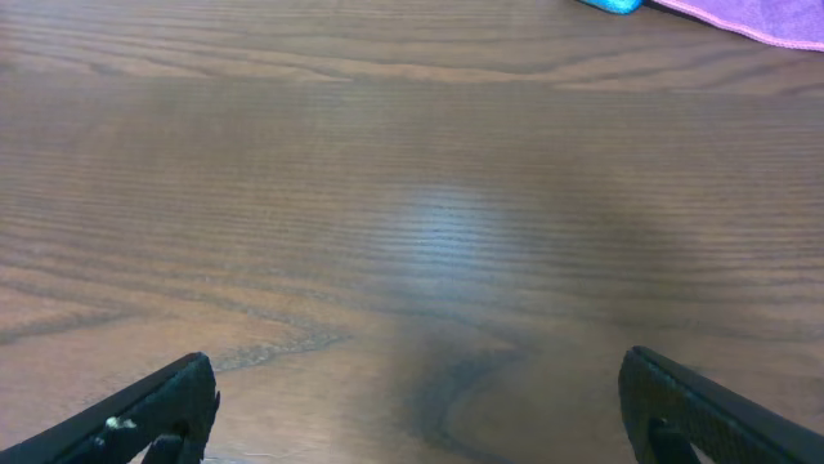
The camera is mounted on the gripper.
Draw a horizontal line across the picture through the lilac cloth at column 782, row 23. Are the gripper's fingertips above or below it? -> below
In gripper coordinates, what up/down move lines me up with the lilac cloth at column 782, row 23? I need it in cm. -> up by 8
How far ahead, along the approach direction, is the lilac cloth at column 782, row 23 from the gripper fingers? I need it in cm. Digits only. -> 26
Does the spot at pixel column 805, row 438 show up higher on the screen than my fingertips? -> no
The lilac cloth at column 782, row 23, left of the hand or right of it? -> right
